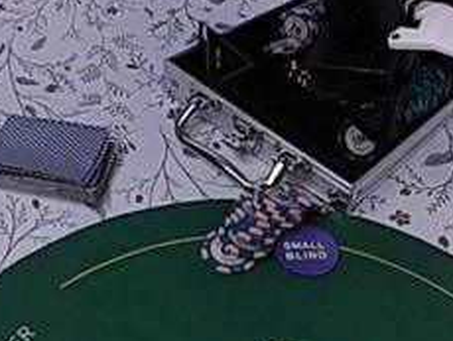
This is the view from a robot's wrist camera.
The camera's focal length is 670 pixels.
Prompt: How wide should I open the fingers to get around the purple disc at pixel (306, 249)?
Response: Best guess: 0.042m.

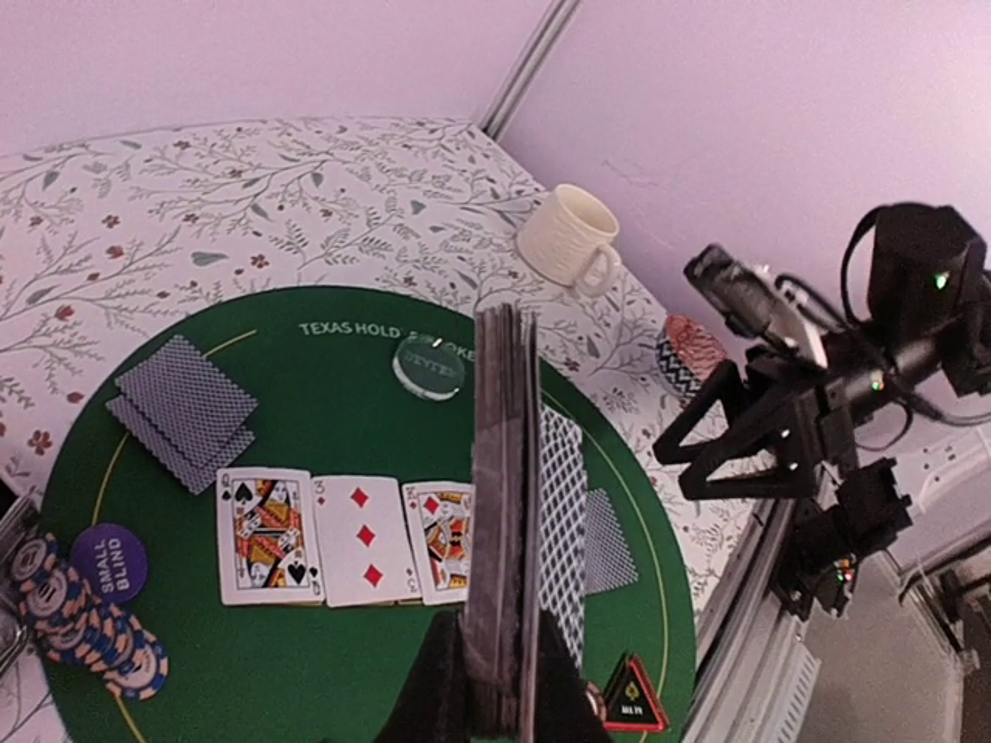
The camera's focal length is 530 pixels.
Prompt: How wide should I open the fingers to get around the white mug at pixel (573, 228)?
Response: Best guess: 0.114m.

